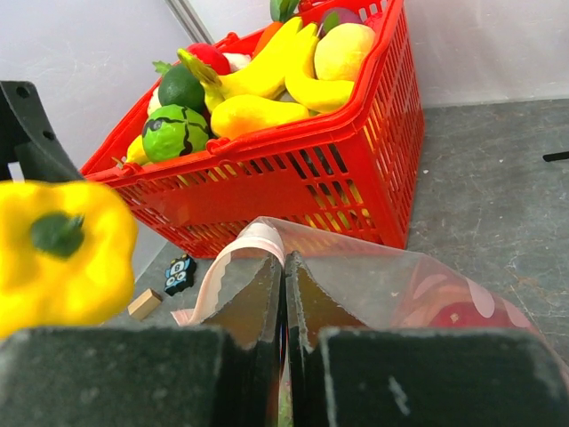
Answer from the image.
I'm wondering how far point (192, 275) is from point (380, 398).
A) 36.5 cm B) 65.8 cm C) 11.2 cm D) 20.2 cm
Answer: B
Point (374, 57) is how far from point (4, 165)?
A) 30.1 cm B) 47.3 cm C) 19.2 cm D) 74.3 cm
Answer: A
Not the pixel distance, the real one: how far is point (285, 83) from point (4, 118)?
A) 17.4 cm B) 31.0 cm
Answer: B
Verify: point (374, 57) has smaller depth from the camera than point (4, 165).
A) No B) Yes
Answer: A
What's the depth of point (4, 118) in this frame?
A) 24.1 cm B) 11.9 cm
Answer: A
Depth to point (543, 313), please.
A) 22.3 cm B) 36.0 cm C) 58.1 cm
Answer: B
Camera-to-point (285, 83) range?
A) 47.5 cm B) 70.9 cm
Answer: A
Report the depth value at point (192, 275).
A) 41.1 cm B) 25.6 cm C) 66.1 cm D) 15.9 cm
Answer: C
